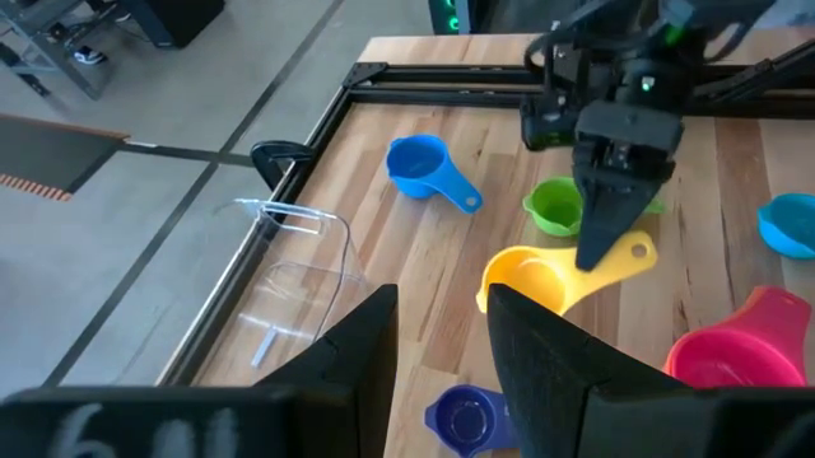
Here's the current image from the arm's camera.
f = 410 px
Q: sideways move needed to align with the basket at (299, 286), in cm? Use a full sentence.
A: Measured sideways from the fingers, the position of the basket at (299, 286) is 14.1cm left.
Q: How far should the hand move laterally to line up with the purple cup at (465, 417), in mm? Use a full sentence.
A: Taken left-right from the claw, the purple cup at (465, 417) is located 37mm right.
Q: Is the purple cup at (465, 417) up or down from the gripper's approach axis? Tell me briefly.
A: It's down.
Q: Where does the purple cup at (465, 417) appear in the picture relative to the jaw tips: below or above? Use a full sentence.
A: In the picture, the purple cup at (465, 417) is below the jaw tips.
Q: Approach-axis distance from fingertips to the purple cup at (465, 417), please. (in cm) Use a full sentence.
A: Along the tool axis, the purple cup at (465, 417) sits beyond the tool tip by 18.4cm.
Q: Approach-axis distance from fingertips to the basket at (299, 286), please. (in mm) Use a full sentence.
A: Looking down the gripper's axis, the fingertips are behind the basket at (299, 286) by 338mm.
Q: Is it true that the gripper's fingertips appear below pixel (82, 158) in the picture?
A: Yes.
